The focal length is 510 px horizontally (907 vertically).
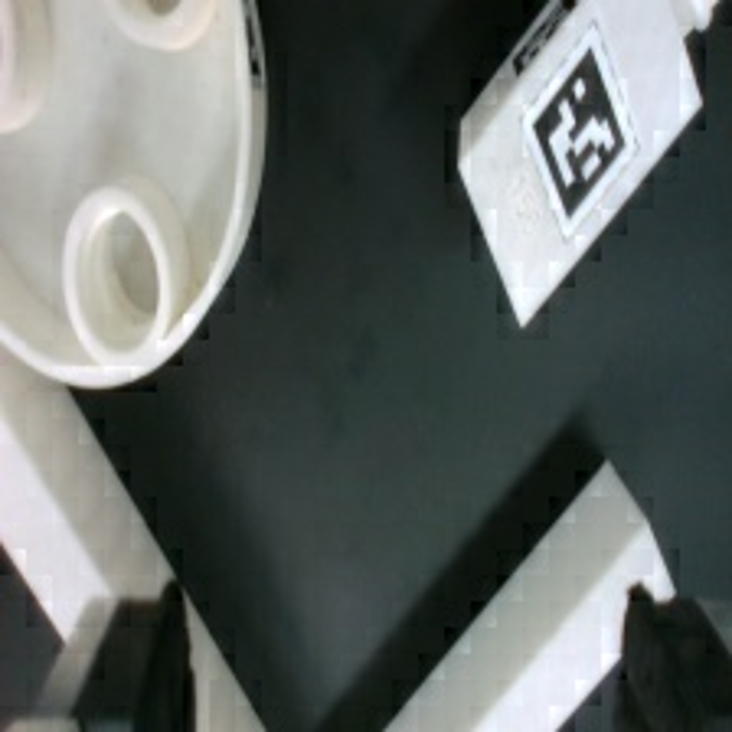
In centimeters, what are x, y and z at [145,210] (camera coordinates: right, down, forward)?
(-6.9, -2.6, 15.9)

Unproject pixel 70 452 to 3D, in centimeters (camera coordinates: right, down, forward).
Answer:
(-10.3, 1.8, 17.8)

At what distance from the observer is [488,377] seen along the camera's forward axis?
0.201 metres

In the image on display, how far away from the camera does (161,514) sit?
206 millimetres

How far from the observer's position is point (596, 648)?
0.186 m

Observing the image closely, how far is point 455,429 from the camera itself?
0.671 ft

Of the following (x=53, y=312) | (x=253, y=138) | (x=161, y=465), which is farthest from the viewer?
(x=161, y=465)

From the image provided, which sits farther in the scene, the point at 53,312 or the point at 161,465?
the point at 161,465

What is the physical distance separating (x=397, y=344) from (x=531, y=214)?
2.36 inches

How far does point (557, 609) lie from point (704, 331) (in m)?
0.085

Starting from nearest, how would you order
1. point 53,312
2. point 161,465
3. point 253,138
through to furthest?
point 253,138, point 53,312, point 161,465

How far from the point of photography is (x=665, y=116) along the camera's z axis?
154 mm

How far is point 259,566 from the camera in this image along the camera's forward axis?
21.1 centimetres

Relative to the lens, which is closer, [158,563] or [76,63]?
[76,63]

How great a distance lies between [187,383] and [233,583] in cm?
5.1

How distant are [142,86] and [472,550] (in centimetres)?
15.7

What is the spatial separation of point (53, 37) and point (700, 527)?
0.265m

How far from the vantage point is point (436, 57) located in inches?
7.13

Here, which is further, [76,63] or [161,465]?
[161,465]

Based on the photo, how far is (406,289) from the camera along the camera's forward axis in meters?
0.194

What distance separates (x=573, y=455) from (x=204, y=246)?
0.487 ft

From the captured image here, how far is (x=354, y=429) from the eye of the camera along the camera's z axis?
7.99 inches

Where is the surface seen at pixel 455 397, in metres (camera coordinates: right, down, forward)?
(0.033, 0.008, 0.202)
